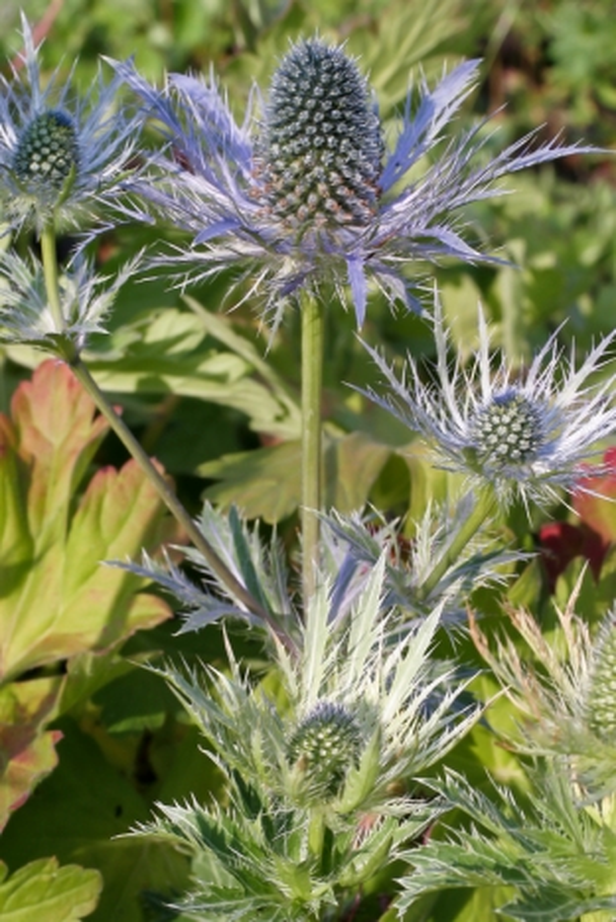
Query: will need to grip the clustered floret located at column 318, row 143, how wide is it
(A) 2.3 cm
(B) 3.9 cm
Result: (A) 2.3 cm
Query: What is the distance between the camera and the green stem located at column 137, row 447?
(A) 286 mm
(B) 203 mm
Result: (A) 286 mm
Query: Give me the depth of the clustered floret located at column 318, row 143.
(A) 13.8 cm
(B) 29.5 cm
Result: (B) 29.5 cm
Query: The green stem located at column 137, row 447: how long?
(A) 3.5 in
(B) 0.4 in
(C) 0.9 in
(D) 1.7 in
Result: (A) 3.5 in
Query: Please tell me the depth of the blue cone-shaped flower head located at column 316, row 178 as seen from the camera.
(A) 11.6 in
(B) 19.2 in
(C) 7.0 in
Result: (A) 11.6 in
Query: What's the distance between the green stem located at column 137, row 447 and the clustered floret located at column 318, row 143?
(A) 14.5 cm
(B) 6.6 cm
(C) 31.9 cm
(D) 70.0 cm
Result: (B) 6.6 cm
